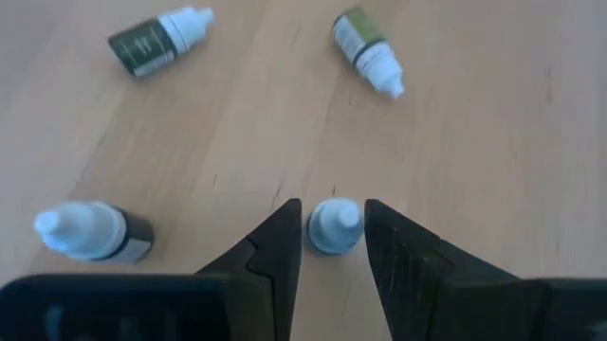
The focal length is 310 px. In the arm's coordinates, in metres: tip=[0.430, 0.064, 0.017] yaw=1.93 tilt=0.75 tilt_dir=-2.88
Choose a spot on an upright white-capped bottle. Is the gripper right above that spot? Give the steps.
Upright white-capped bottle: pixel (334, 225)
Spot straight below the gripper: (330, 223)
Offset right in the picture ≈ 0.001 m
Offset up in the picture ≈ 0.000 m
Picture right, in the arm's axes = (cos(yaw), sin(yaw)) = (cos(1.93), sin(1.93)) = (-0.352, 0.936)
Picture up, in the arm's axes = (-sin(yaw), cos(yaw)) = (-0.936, -0.352)
Move = offset right × picture right + offset up × picture up = 0.001 × (-0.352, 0.936) + 0.000 × (-0.936, -0.352) = (0.000, 0.001) m
Goal = tip + move = (0.430, 0.064) + (0.000, 0.001) = (0.430, 0.065) m
Distance to move = √(0.000² + 0.001²) = 0.001 m
Lined up (within 0.02 m)? 0.001 < 0.02, so yes
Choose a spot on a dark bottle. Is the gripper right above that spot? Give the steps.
Dark bottle: pixel (156, 40)
Spot straight below the gripper: (330, 223)
Offset right in the picture ≈ -0.075 m
Offset up in the picture ≈ 0.081 m
Picture right, in the arm's axes = (cos(yaw), sin(yaw)) = (cos(1.93), sin(1.93)) = (-0.352, 0.936)
Picture up, in the arm's axes = (-sin(yaw), cos(yaw)) = (-0.936, -0.352)
Move = offset right × picture right + offset up × picture up = -0.075 × (-0.352, 0.936) + 0.081 × (-0.936, -0.352) = (-0.049, -0.099) m
Goal = tip + move = (0.430, 0.064) + (-0.049, -0.099) = (0.381, -0.035) m
Distance to move = √((-0.049)² + (-0.099)²) = 0.110 m
Lined up (within 0.02 m)? 0.110 ≥ 0.02, so no
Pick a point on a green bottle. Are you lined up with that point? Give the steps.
Green bottle: pixel (368, 49)
Spot straight below the gripper: (330, 223)
Offset right in the picture ≈ 0.020 m
Offset up in the picture ≈ 0.082 m
Picture right, in the arm's axes = (cos(yaw), sin(yaw)) = (cos(1.93), sin(1.93)) = (-0.352, 0.936)
Picture up, in the arm's axes = (-sin(yaw), cos(yaw)) = (-0.936, -0.352)
Move = offset right × picture right + offset up × picture up = 0.020 × (-0.352, 0.936) + 0.082 × (-0.936, -0.352) = (-0.084, -0.010) m
Goal = tip + move = (0.430, 0.064) + (-0.084, -0.010) = (0.346, 0.054) m
Distance to move = √((-0.084)² + (-0.010)²) = 0.085 m
Lined up (within 0.02 m)? 0.085 ≥ 0.02, so no
